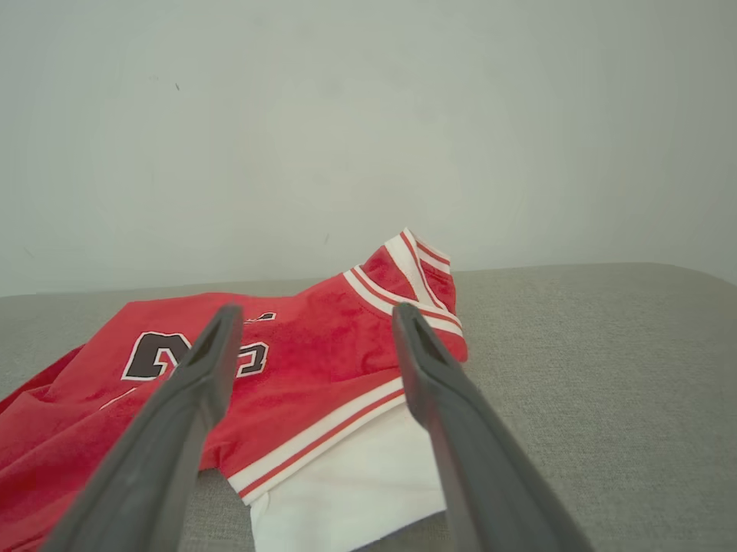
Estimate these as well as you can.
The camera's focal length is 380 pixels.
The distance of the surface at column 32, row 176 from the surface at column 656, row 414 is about 830 millimeters.
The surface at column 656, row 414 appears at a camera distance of 239 millimeters.
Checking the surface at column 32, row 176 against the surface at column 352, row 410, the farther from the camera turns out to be the surface at column 32, row 176.
